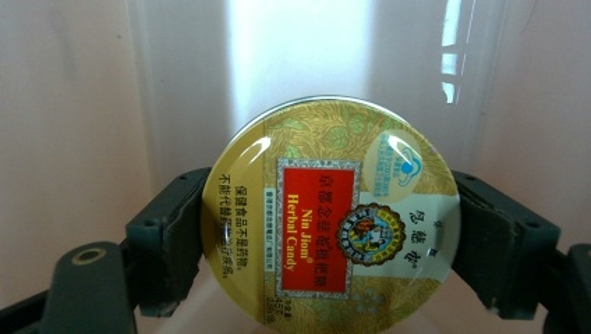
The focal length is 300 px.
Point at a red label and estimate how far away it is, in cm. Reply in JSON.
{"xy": [317, 188], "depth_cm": 7.0}
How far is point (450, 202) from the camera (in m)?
0.07
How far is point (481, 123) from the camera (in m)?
0.12
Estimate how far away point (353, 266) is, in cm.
7.4
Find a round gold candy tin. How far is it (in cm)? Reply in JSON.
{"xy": [331, 209], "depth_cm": 7.1}
